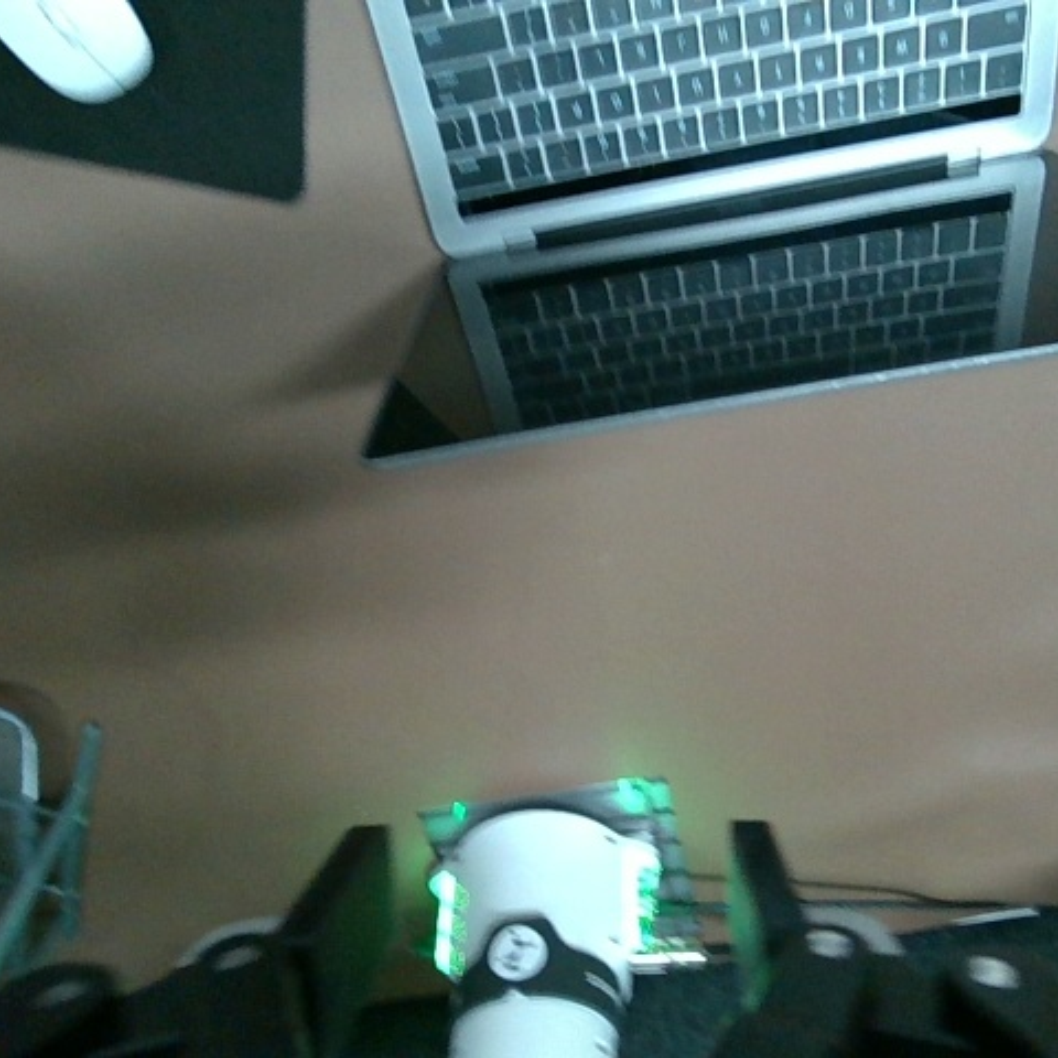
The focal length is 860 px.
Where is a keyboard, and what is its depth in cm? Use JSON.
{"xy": [547, 89], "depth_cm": 38.8}
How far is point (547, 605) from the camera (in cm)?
55.7
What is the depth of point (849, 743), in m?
0.64
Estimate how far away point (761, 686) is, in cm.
60.2
